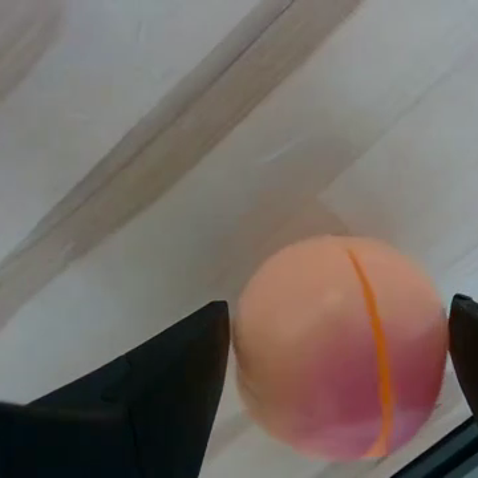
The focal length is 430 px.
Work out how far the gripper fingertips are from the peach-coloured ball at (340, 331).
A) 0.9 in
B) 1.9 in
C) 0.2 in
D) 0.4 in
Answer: A)
